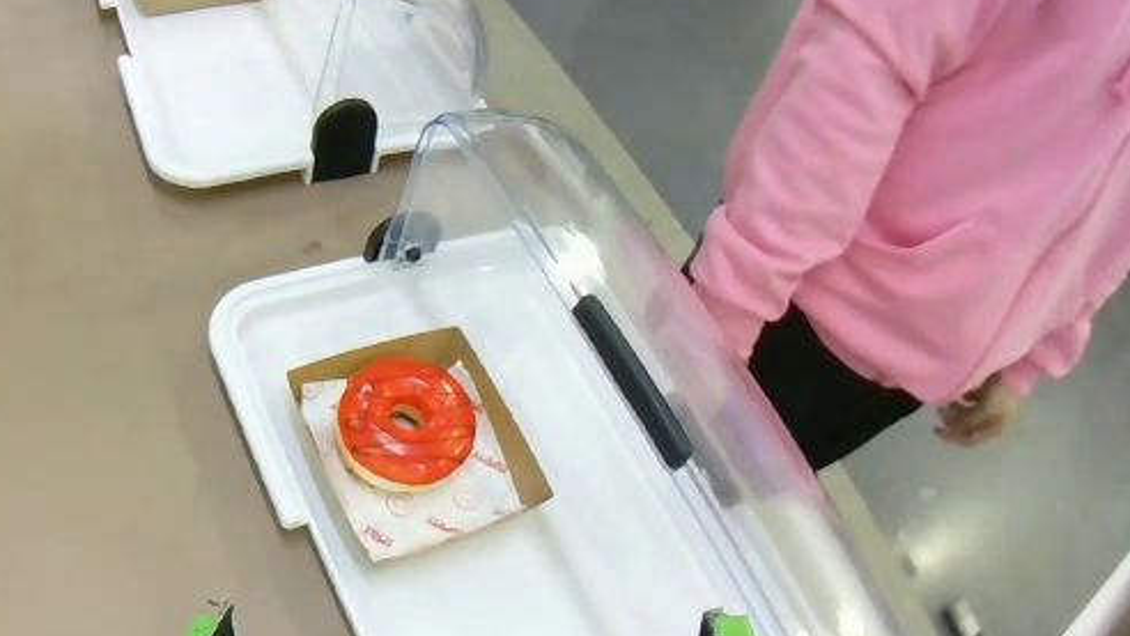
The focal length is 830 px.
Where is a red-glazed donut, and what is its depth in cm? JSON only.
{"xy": [407, 419], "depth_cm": 53.3}
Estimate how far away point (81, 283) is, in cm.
56.2
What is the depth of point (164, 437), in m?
0.52
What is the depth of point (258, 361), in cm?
54.7
